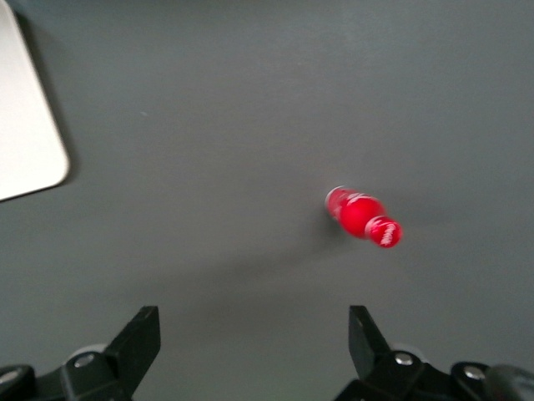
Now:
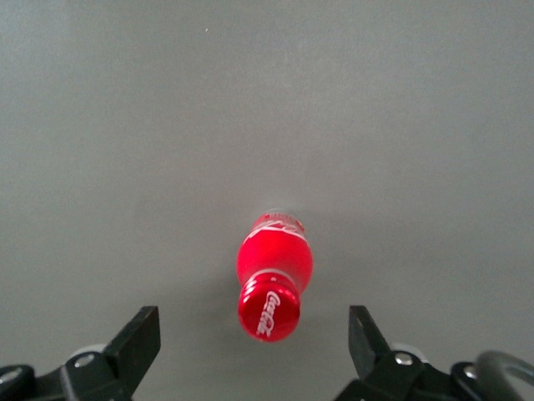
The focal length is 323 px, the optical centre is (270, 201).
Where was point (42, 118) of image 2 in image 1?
[186, 126]
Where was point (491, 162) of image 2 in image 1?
[480, 159]
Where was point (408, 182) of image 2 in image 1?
[428, 172]
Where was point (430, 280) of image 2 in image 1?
[439, 234]
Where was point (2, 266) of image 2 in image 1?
[156, 228]
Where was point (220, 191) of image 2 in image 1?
[308, 177]
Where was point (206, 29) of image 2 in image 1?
[302, 68]
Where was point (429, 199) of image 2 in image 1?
[441, 183]
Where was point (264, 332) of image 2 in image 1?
[391, 244]
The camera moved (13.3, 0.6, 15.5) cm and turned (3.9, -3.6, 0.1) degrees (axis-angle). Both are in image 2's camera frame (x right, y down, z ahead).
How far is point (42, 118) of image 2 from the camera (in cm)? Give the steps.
Match in image 1: (186, 126)
Lens distortion: small
Corrected for the turn = (186, 126) rotated by (-3.9, 3.6, -0.1) degrees = (208, 150)
Shift in x = 208 - 42 = 166 px
Pixels from centre = 208 - 270 = -62 px
Depth = (focal length * move right - pixels from centre * move ahead) / shift = (323 * 13.3 - (-62) * 15.5) / 166 = (4295.9 - (-961)) / 166 = 5256.9 / 166 = 31.7 cm
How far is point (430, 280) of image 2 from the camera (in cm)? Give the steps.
Match in image 1: (439, 234)
Lens distortion: small
Corrected for the turn = (439, 234) rotated by (-3.9, 3.6, -0.1) degrees = (468, 258)
Shift in x = 468 - 430 = 38 px
Pixels from centre = 468 - 270 = 198 px
Depth = (focal length * move right - pixels from centre * move ahead) / shift = (323 * 13.3 - 198 * 15.5) / 38 = (4295.9 - 3069) / 38 = 1226.9 / 38 = 32.3 cm
